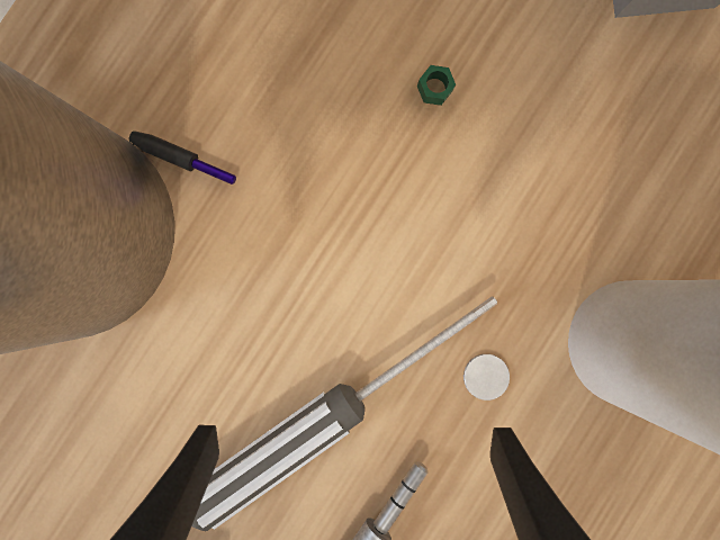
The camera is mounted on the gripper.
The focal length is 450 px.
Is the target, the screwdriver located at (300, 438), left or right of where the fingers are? left
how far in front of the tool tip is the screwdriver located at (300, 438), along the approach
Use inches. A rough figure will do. around 2 inches
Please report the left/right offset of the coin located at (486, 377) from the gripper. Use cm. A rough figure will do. right by 5 centimeters
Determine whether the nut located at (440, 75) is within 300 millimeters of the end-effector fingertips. yes
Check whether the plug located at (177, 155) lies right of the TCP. no
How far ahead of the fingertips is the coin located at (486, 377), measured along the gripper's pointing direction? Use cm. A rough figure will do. around 7 centimeters
